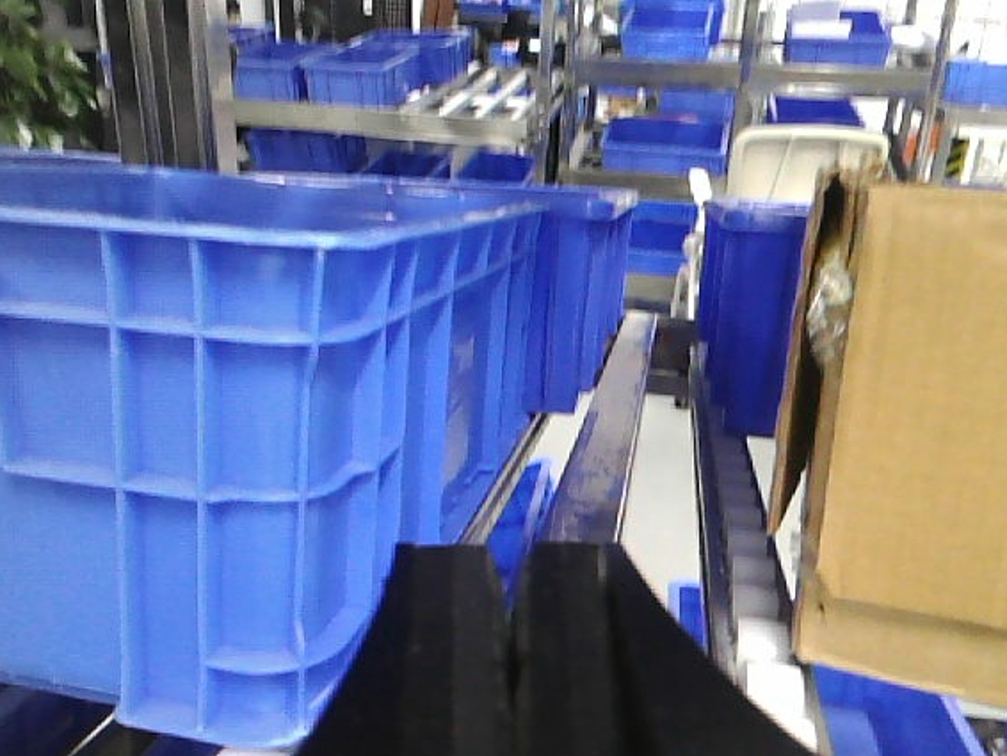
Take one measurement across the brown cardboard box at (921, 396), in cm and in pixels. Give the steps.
Real size ≈ 19.3 cm
Edges: (921, 184), (921, 687)
Apparent size = 687 - 184 = 503 px
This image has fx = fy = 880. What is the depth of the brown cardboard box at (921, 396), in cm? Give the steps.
Depth = focal length · real size / apparent size = 880 · 19.3 / 503 = 33.8 cm
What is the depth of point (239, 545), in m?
0.272
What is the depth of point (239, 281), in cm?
24.6
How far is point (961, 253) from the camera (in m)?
0.308
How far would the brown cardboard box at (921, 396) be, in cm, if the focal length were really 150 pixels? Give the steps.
Depth = focal length · real size / apparent size = 150 · 19.3 / 503 = 5.8 cm
